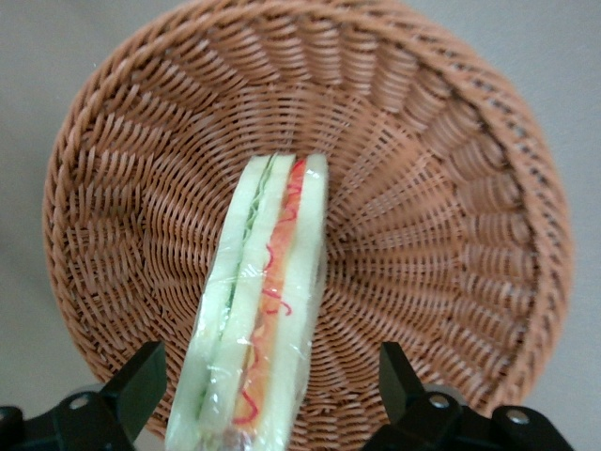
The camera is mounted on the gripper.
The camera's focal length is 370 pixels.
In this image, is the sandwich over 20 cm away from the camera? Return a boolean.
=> false
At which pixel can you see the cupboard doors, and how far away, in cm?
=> I don't see any cupboard doors in this image.
